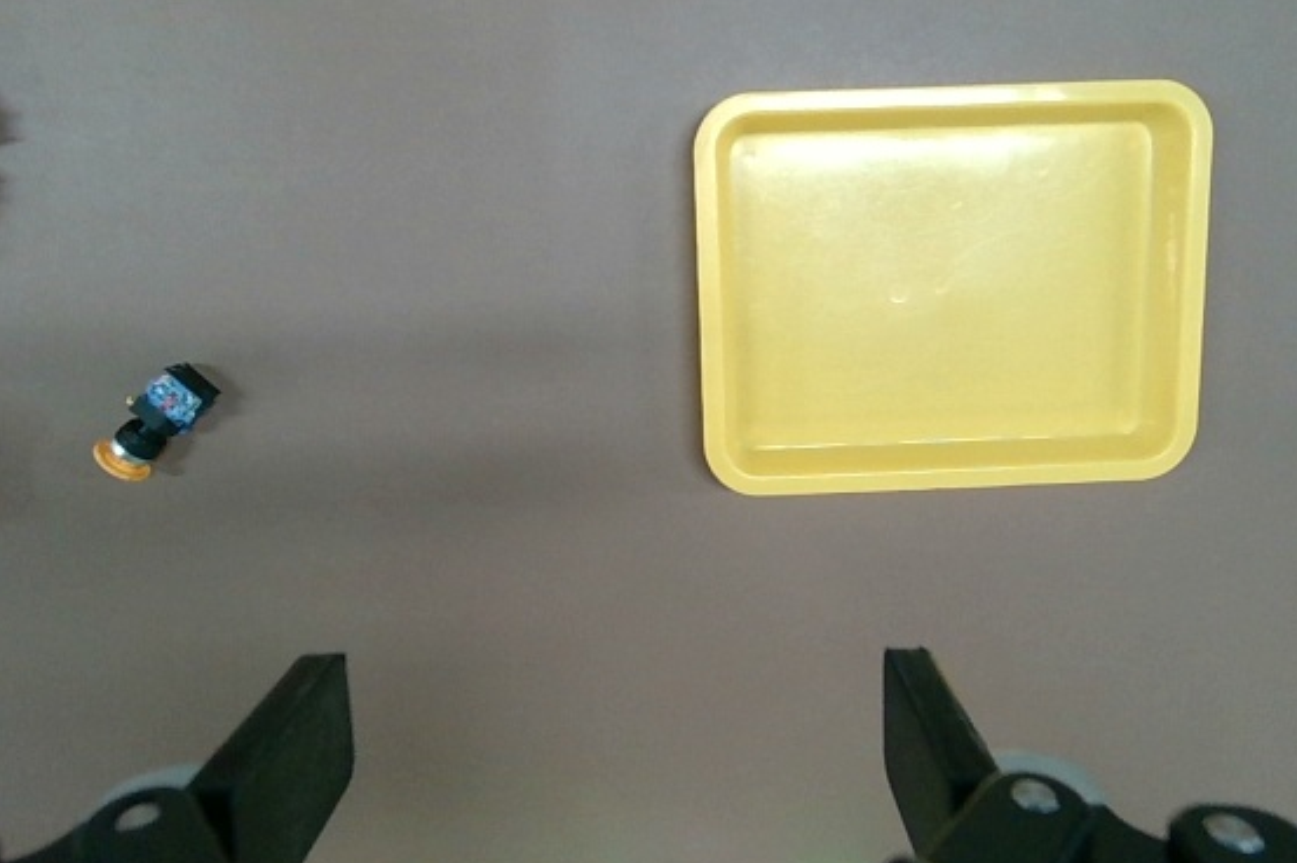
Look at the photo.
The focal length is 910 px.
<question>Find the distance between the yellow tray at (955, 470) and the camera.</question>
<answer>About 61.3 cm</answer>
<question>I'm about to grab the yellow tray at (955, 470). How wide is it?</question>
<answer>About 33.3 cm</answer>
